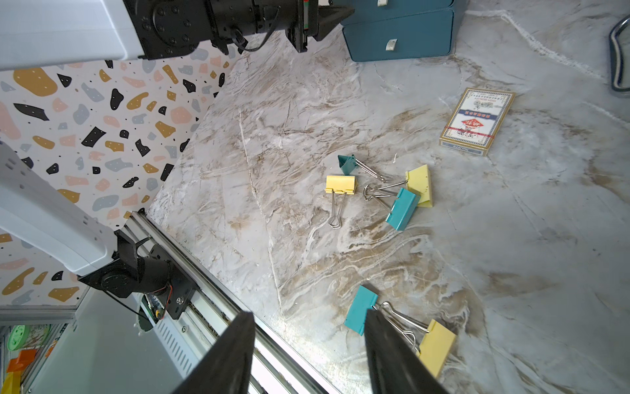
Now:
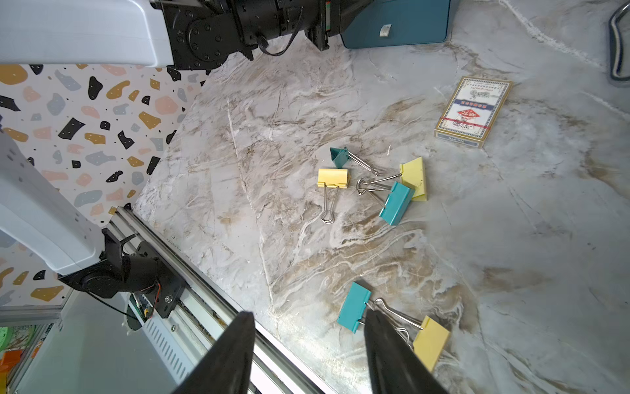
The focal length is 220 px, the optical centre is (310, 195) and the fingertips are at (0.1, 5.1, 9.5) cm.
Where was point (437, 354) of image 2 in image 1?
[443, 357]
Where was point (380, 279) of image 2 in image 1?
[387, 283]
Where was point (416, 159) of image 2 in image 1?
[422, 166]
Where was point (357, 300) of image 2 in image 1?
[364, 303]
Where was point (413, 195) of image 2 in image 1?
[418, 201]
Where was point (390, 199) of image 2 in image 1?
[397, 205]
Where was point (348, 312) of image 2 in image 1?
[355, 315]
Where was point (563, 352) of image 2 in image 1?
[571, 357]
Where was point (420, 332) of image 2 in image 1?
[426, 335]
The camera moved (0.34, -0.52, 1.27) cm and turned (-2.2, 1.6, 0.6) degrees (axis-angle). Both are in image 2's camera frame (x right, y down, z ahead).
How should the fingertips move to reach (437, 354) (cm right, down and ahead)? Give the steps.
Match in image 1: (443, 357)
Lens distortion: small
Corrected for the turn = (443, 357) rotated by (2.2, -1.6, -0.6) degrees = (433, 341)
Disparity in y = 341 - 354 = -13 px
Pixels from centre = 341 - 195 = 146 px
Depth = (focal length × move down - pixels from centre × move ahead) / disparity = (220 × (-0.52) - 146 × 1.27) / (-13) = (-114.4 - 185.42) / (-13) = -299.82 / (-13) = 23.1 cm
Right of the camera ≈ 13.4 cm
Down from the camera ≈ 15.5 cm
Offset = (right, down, depth) - fingertips = (13.4, 15.5, 23.1) - (0.1, 5.1, 9.5) = (13.3, 10.4, 13.6) cm
Between the fingers? no
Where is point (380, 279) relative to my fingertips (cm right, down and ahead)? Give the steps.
Match in image 1: (387, 283)
Lens distortion: small
Corrected for the turn = (387, 283) rotated by (2.2, -1.6, -0.6) degrees = (380, 272)
Disparity in y = 272 - 279 = -7 px, too small to triangulate
Depth ≈ 28.5 cm
Right of the camera ≈ 9.1 cm
Down from the camera ≈ 10.1 cm
Offset = (right, down, depth) - fingertips = (9.1, 10.1, 28.5) - (0.1, 5.1, 9.5) = (9.0, 5.0, 19.0) cm
Between the fingers? no
